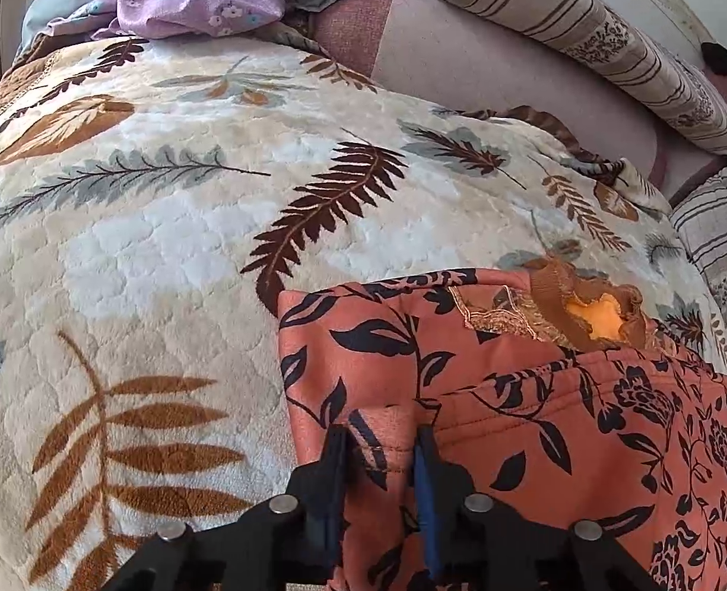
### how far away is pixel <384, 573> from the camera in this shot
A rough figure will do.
around 4in

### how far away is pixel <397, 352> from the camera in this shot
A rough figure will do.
around 6in

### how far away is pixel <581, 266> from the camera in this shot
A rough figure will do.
around 12in

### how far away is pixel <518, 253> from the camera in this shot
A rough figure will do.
around 11in

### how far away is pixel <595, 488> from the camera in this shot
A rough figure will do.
around 5in

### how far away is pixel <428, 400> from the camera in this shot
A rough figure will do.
around 6in

